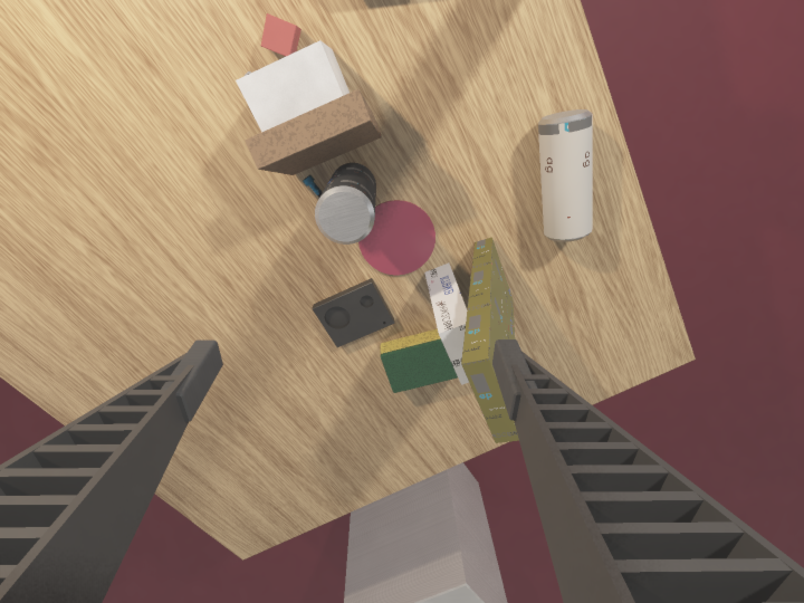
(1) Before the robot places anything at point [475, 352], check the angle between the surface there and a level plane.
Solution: around 90 degrees
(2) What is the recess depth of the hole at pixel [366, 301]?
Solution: around 0.2 in
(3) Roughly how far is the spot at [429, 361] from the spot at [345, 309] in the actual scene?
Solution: around 5.2 in
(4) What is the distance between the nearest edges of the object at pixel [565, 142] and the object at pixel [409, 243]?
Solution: around 5.0 in
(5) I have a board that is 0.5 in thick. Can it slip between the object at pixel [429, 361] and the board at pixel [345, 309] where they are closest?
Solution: yes
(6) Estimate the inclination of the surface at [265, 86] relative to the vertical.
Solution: around 90 degrees
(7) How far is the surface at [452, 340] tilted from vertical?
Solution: around 90 degrees
